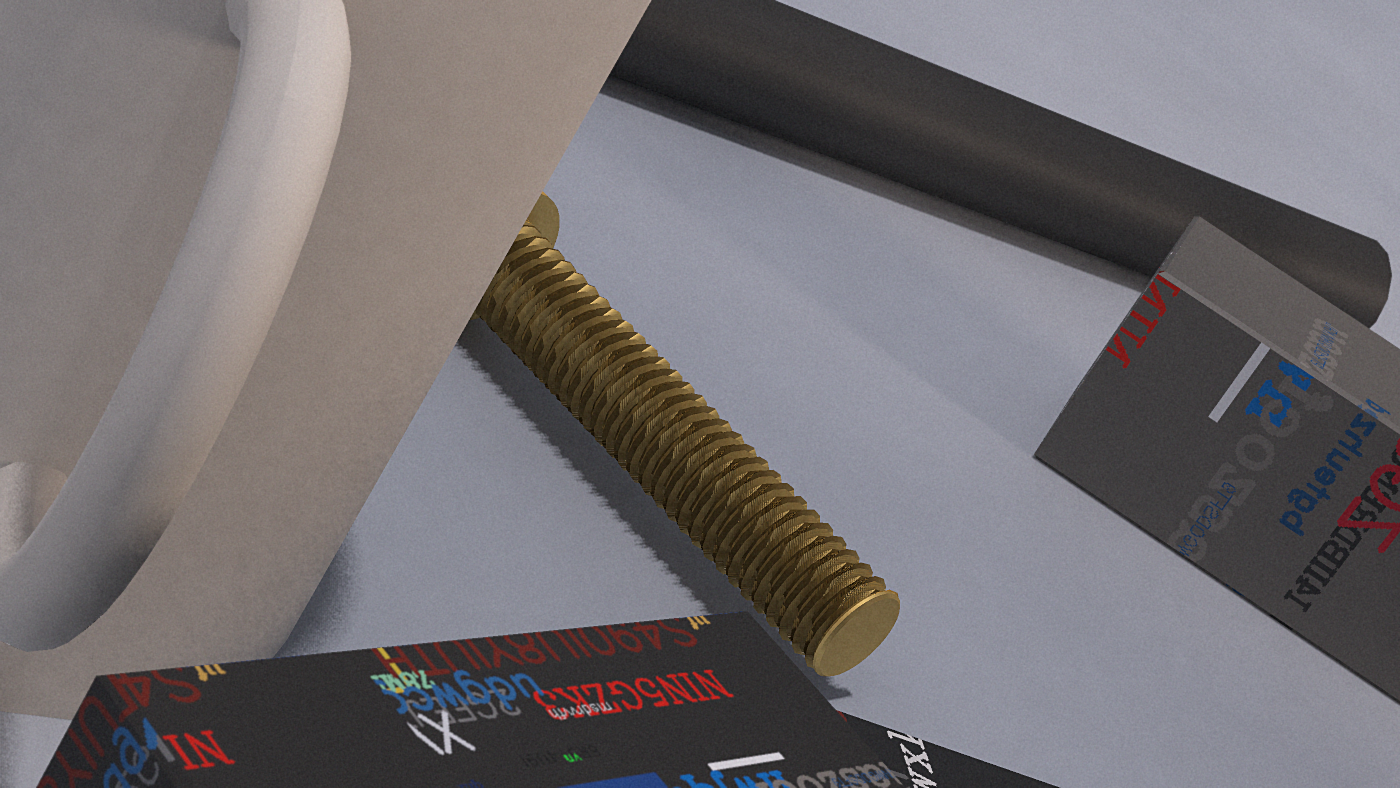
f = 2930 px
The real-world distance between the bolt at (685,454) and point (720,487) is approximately 7 mm.
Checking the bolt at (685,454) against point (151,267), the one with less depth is point (151,267).
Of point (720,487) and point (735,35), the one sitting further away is point (735,35).
